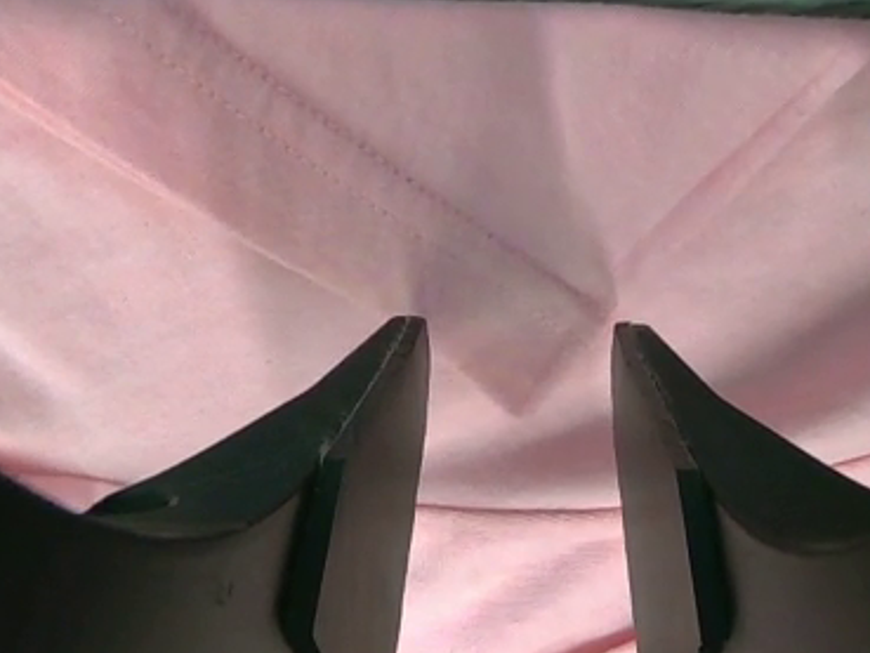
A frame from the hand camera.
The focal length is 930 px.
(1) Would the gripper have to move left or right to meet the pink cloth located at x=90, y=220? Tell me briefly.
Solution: Going by the photo, left.
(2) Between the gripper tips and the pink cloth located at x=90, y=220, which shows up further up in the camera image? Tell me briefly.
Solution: In the camera image, the pink cloth located at x=90, y=220 appears further up.
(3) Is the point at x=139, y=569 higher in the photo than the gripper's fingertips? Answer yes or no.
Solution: No.
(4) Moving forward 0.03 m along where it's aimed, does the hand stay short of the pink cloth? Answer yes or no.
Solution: No
